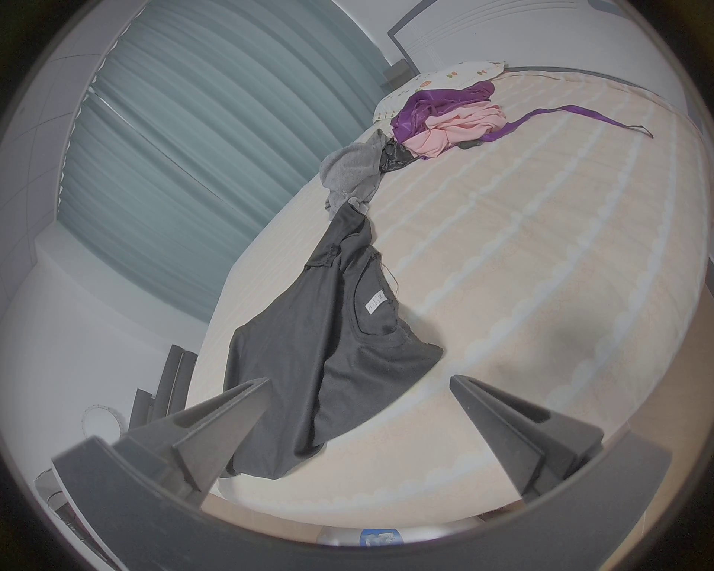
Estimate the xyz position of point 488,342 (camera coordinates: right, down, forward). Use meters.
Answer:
(0.119, 0.051, 0.148)

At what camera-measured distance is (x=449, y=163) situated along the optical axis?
12.45 inches

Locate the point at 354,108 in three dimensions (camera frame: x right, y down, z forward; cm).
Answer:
(-1.6, -134.3, 113.6)

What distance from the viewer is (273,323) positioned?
16.10 inches

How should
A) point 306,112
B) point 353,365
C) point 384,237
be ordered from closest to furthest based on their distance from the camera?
1. point 353,365
2. point 384,237
3. point 306,112

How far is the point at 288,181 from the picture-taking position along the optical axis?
139.3cm

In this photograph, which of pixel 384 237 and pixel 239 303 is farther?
pixel 239 303

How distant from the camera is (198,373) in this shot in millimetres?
694

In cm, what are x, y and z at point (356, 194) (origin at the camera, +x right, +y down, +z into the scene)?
(0.0, -20.6, 40.8)

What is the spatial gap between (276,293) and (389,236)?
343 mm

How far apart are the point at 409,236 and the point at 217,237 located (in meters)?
1.884

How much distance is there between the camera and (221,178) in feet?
4.010

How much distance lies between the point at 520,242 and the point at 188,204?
2.054m

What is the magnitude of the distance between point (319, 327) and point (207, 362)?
711 millimetres

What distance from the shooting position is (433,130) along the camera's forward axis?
1.084 feet

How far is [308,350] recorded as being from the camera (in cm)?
29.3

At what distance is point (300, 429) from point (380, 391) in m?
0.110

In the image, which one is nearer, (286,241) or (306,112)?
(286,241)

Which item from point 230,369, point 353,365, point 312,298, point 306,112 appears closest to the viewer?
point 353,365

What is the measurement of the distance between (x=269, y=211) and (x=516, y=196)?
5.630 ft

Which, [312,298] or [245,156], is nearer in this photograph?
[312,298]

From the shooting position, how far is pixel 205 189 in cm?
122.9

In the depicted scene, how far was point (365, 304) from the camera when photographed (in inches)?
10.55
